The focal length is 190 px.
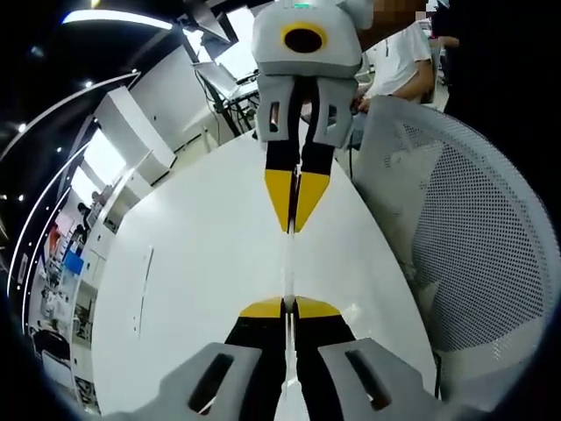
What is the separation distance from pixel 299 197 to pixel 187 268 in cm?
34.4

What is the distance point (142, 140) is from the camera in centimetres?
284.4

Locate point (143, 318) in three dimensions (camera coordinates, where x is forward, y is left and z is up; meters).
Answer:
(0.306, 0.363, -0.273)

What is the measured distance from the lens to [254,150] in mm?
577

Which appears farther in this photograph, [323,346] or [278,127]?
[278,127]

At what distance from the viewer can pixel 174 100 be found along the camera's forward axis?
130.57 inches

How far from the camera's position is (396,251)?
0.247 meters

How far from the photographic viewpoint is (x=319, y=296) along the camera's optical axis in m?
0.229

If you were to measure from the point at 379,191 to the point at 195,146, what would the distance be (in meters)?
4.401

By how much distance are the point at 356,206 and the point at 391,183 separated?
72mm

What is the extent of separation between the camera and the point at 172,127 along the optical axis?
3760mm

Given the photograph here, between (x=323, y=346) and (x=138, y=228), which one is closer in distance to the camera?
(x=323, y=346)

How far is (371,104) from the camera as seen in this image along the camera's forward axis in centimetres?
23.6

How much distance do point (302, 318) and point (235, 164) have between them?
21.86 inches

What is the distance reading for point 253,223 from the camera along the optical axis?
1.197 feet

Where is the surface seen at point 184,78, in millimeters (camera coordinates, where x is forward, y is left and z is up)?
(3027, 2381, 3111)

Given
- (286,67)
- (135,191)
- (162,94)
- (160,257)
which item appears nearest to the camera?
(286,67)

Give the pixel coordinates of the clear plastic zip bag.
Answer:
(289,267)
